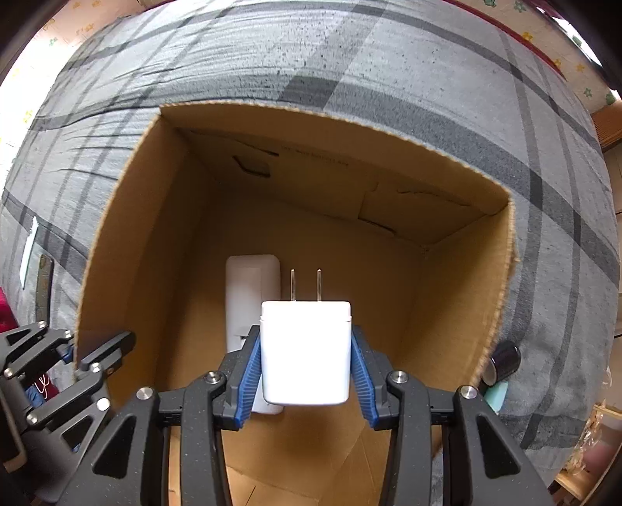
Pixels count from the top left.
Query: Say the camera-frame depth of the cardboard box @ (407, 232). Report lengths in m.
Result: 0.178 metres or so.
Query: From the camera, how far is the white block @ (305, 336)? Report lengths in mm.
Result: About 101 millimetres from the camera.
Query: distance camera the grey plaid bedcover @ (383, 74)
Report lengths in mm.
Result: About 212 millimetres.
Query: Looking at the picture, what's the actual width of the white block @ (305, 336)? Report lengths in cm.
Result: Close to 4.0 centimetres.
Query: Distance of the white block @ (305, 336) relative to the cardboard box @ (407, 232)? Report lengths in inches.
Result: Estimated: 5.0 inches.
